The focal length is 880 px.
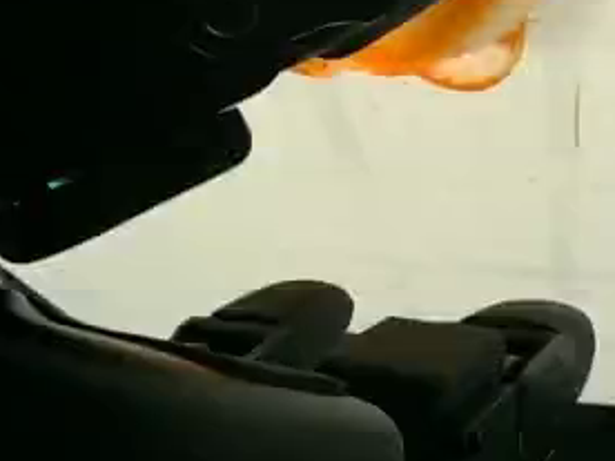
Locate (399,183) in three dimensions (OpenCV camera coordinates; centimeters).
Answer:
(4.1, -2.0, 37.8)

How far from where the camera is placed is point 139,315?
594 millimetres

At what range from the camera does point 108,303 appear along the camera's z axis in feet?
1.918

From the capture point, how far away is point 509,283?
448mm

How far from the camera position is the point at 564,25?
0.269 meters

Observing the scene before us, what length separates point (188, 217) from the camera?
44.6cm

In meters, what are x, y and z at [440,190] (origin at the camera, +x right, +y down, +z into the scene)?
(0.058, -0.017, 0.375)

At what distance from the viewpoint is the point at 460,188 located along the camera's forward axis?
0.370 meters

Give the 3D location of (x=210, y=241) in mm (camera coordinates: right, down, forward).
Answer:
(-49, 6, 467)

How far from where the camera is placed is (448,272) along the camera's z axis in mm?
447

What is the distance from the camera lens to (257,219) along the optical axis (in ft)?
1.419

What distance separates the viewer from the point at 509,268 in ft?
1.408
